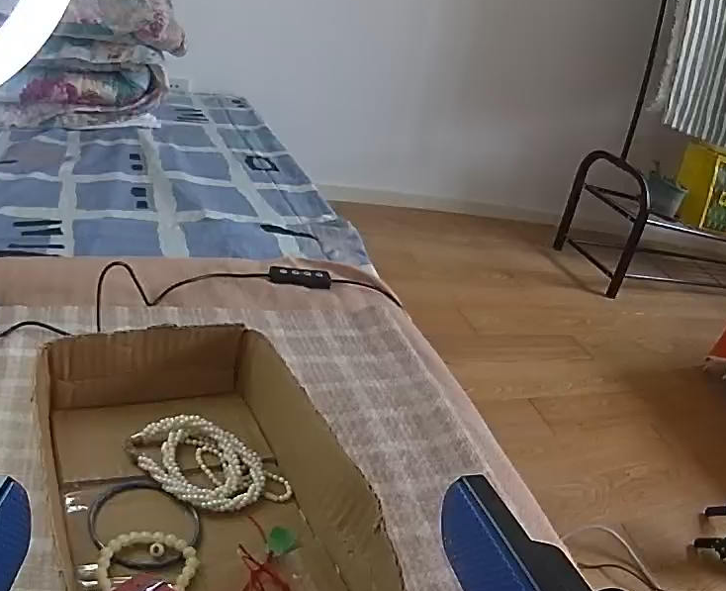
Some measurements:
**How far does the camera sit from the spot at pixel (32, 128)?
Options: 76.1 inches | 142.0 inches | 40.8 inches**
40.8 inches

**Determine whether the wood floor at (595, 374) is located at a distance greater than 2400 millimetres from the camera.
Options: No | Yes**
No

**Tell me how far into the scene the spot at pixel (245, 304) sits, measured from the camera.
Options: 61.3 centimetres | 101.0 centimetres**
61.3 centimetres

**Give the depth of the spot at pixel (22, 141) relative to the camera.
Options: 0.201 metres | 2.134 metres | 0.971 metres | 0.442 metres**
0.971 metres

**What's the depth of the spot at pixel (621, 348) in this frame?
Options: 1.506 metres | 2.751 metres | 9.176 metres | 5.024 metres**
1.506 metres

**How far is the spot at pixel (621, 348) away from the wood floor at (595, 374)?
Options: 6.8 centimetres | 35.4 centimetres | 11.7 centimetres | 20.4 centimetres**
20.4 centimetres

